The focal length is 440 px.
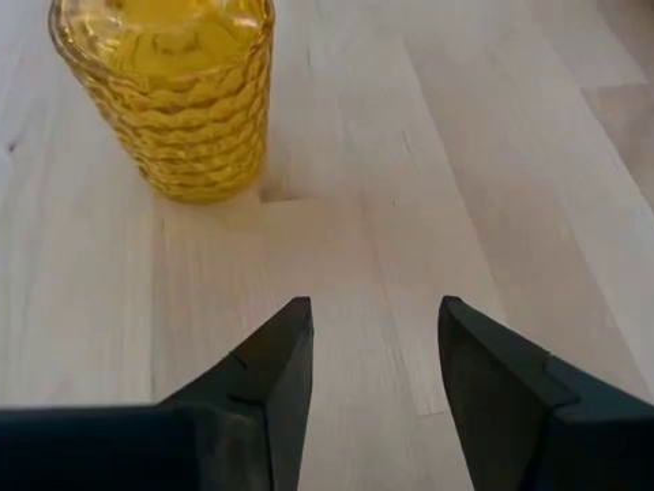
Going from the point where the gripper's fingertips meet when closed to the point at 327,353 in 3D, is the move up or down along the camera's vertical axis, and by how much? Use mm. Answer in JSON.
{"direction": "down", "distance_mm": 23}

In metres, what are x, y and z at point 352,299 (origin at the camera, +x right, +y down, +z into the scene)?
(0.010, 0.022, 0.181)

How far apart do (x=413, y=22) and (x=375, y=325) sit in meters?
0.20

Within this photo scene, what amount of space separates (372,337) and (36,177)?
6.50 inches

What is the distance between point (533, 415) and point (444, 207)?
0.15 meters

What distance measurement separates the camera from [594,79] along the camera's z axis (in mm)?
254

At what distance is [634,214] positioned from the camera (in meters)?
0.21

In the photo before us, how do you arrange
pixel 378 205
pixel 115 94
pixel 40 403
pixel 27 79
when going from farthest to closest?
1. pixel 27 79
2. pixel 378 205
3. pixel 40 403
4. pixel 115 94

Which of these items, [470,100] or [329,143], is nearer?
[329,143]

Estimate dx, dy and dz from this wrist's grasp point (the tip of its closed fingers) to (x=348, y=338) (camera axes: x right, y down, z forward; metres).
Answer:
(-0.005, 0.018, 0.064)

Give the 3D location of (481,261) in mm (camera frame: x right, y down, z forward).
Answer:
(68, 7, 193)

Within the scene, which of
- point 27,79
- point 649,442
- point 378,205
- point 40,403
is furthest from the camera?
point 27,79

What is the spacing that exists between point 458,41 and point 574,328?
17.8 centimetres

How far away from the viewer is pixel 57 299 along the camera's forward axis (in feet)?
0.57

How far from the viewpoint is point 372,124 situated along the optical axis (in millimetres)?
227

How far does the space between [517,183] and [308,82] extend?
0.12m

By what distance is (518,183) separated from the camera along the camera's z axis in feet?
0.70

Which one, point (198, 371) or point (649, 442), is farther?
point (198, 371)

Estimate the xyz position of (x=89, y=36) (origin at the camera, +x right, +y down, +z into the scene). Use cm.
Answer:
(-7.0, -6.2, 13.2)

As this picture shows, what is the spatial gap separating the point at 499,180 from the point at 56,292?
7.92 inches

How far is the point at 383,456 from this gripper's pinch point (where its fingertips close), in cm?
7.1

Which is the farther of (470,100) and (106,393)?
(470,100)

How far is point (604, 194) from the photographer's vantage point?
8.43 inches

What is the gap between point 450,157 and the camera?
0.720 feet

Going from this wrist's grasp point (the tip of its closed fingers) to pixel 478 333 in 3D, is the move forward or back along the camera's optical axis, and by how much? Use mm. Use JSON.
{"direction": "back", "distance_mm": 25}

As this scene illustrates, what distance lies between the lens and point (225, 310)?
176mm

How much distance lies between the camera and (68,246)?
0.609ft
